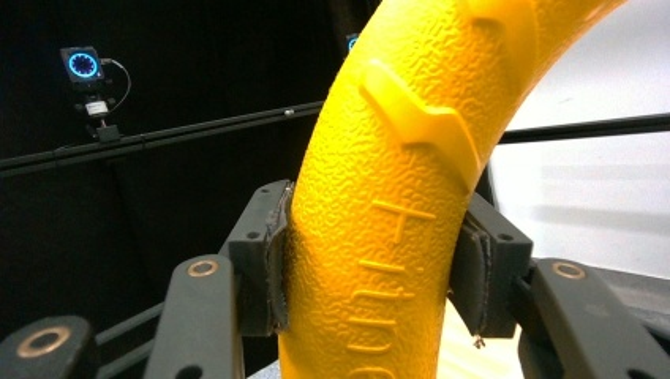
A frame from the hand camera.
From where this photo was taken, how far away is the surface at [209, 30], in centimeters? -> approximately 104.1 cm
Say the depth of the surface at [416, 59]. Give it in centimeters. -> approximately 6.5 cm
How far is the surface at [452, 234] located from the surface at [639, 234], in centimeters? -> approximately 175.5 cm
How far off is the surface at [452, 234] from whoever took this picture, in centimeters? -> approximately 7.7 cm
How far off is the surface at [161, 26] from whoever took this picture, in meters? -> approximately 0.958 m
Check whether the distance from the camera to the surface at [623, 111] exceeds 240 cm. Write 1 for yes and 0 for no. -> 0
